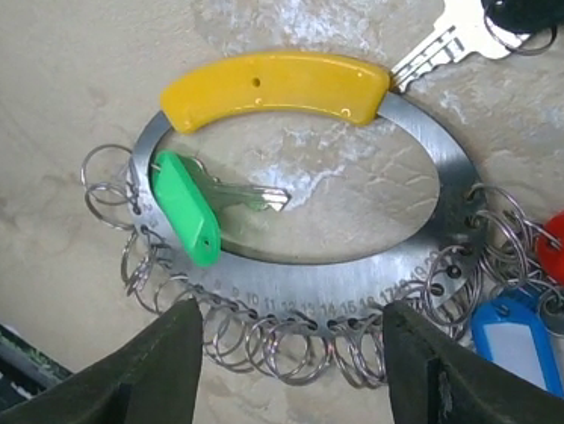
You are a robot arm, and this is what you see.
Input: In a swap of the green key at pixel (179, 197) and the silver key at pixel (460, 34), is the silver key at pixel (460, 34)'s trip across the image toward the left or right?
a: left
b: right
Output: a: left
Input: A horizontal scan of the image sees the green key at pixel (179, 197) before the silver key at pixel (460, 34). At which edge, right or left, does the scan finish?
a: right
b: left
Output: a: right
Input: If this image were a map with north pointing up, which of the silver key at pixel (460, 34) or the green key at pixel (179, 197) would lie further north?
a: the green key
b: the silver key
Output: b: the silver key
